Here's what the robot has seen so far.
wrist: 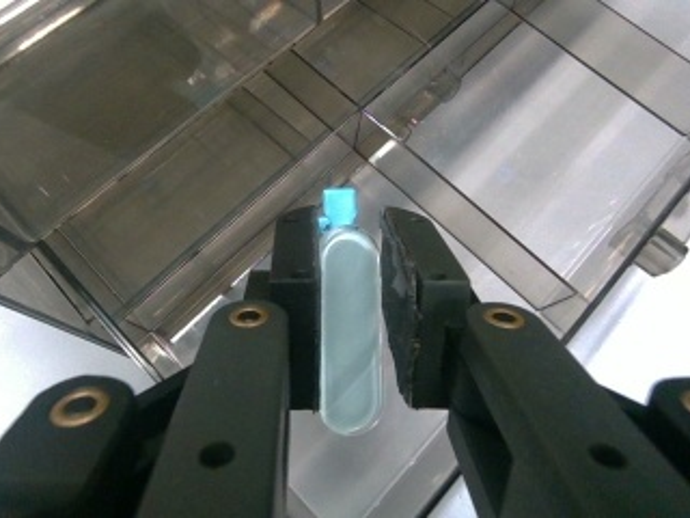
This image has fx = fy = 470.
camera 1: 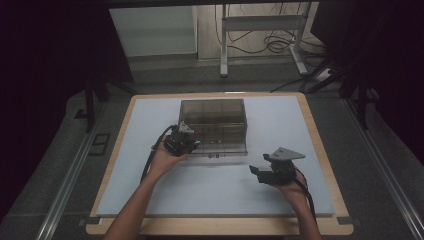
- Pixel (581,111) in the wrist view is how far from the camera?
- Pixel (581,111) in the wrist view sits about 18.1 centimetres away.
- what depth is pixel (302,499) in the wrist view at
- I'd say 13.0 centimetres.
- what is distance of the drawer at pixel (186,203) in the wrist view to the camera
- About 16.2 centimetres from the camera.
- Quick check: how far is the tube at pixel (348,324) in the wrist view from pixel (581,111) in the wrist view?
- They're about 14.3 centimetres apart.
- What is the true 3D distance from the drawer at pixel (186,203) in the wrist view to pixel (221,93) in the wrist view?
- Close to 8.0 centimetres.
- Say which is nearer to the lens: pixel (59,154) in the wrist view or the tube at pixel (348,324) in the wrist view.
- pixel (59,154) in the wrist view
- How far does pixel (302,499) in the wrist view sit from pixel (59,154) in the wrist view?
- About 10.8 centimetres apart.
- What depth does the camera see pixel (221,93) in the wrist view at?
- Roughly 9.0 centimetres.
